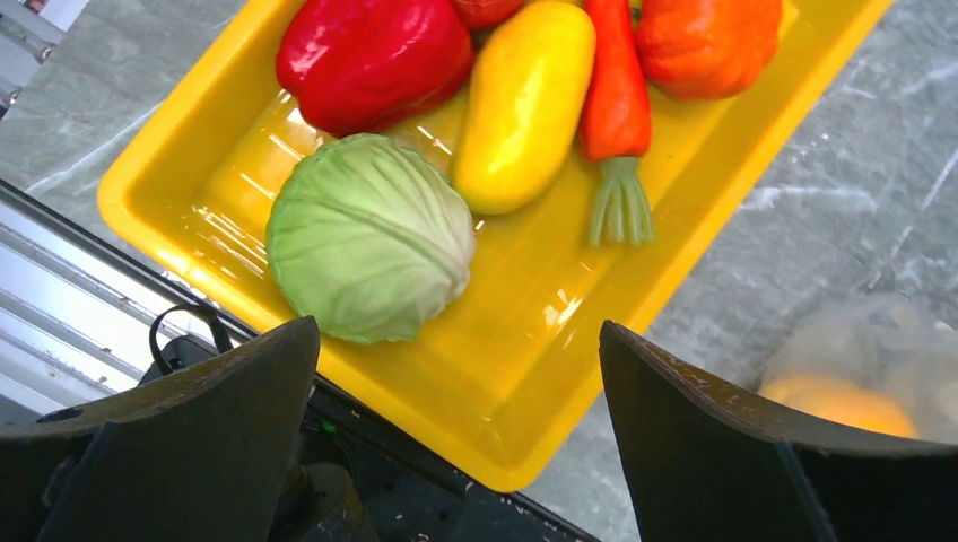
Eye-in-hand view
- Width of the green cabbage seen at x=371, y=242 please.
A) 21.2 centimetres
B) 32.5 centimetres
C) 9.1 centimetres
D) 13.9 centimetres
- C
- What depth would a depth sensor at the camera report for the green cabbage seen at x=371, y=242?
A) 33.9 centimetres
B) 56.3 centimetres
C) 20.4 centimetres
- C
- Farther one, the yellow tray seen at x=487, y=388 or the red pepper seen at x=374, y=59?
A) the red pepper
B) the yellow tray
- B
